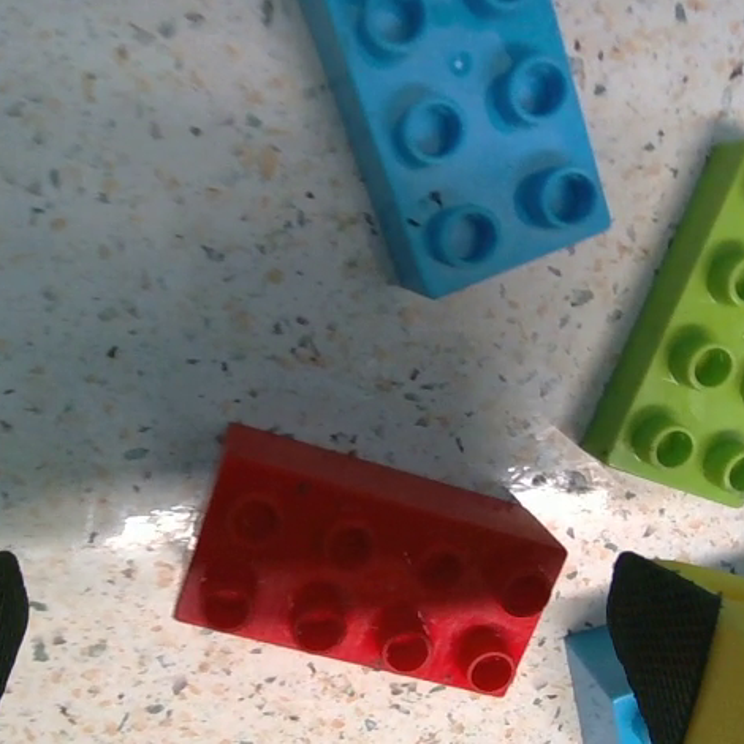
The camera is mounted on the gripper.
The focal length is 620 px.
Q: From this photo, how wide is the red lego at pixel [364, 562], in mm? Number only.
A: 35
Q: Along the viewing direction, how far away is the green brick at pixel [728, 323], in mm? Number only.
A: 112
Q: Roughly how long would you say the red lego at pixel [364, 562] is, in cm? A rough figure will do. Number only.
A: 6
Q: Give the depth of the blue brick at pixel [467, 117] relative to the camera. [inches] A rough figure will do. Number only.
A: 4
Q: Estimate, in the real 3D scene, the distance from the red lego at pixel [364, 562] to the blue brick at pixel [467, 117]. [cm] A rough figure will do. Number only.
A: 7
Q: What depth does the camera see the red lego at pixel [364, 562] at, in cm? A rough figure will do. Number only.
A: 10
